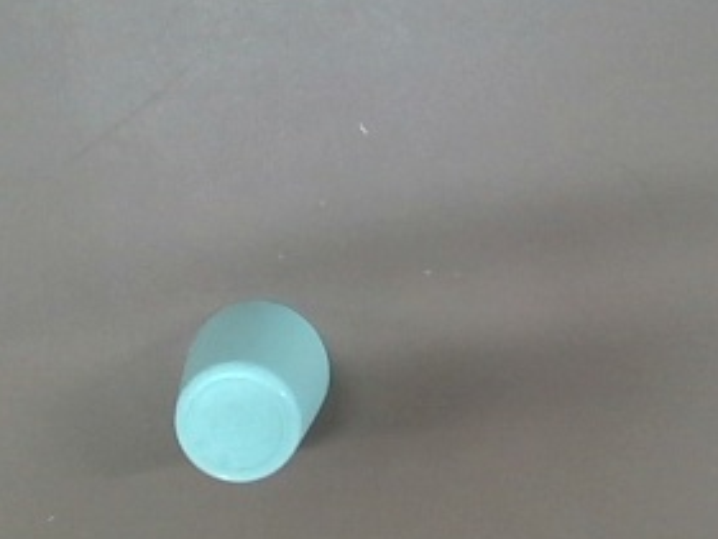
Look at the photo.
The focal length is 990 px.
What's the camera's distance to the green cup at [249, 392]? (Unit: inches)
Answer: 17 inches.
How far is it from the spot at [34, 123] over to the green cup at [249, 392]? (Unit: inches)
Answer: 7 inches.
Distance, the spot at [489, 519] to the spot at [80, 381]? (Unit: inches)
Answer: 9 inches.
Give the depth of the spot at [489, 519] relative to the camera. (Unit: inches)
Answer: 21 inches.
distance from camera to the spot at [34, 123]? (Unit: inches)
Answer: 20 inches.
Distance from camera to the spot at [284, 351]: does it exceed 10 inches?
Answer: Yep.
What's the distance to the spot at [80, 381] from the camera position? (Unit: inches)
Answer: 21 inches.
